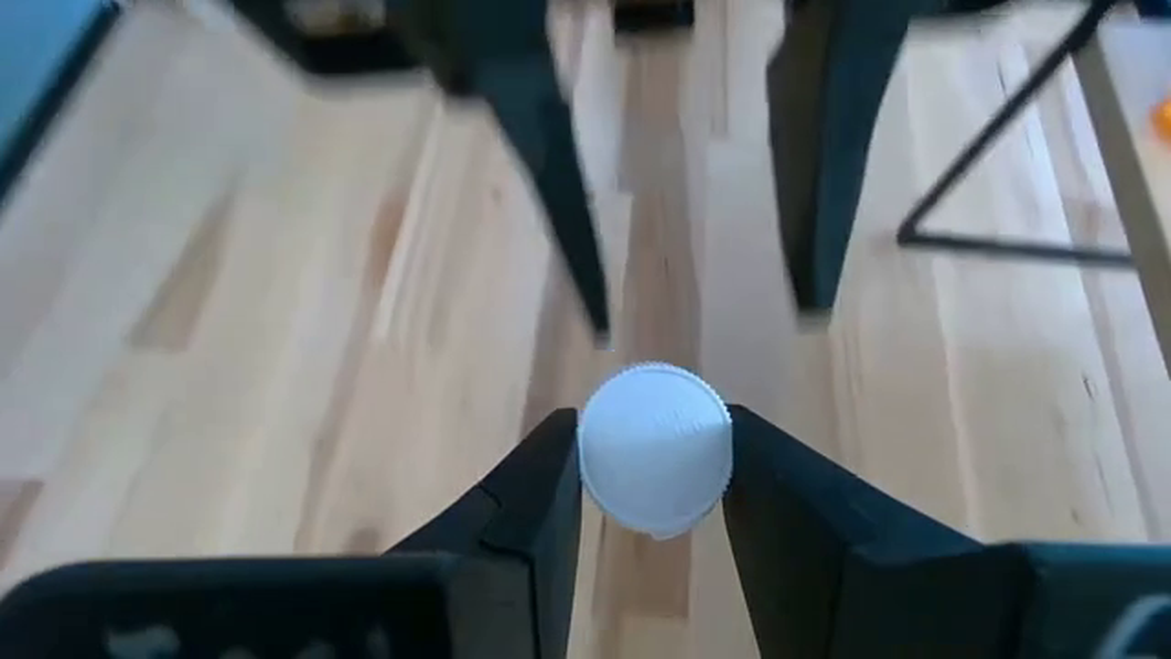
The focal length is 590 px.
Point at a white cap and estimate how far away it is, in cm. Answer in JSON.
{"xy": [655, 420], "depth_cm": 9.4}
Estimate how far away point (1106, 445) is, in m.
0.30
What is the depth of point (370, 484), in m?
0.28
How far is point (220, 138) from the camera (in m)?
0.36
